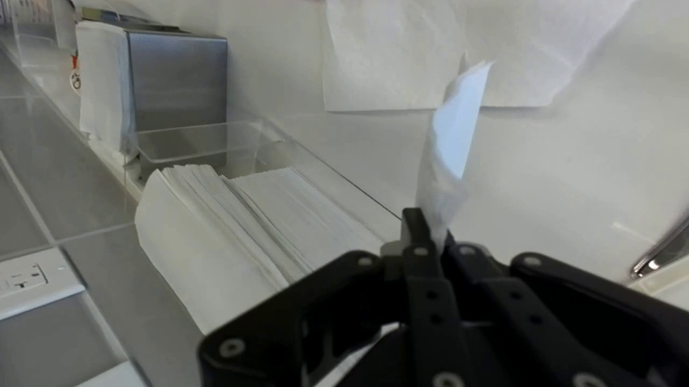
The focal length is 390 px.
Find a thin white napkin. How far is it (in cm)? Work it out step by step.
Position in the image: (457, 117)
Edges: (423, 146), (468, 155)
Span in the image = sqrt((468 - 423)^2 + (155 - 146)^2) = 46 px
Actual span ≈ 1.8 cm
Distance = focal length * actual span / span in the image = 390 * 1.8 / 46 = 15.3 cm
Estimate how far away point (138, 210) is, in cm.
34.5
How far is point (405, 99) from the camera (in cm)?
33.4
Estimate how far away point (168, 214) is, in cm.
32.1
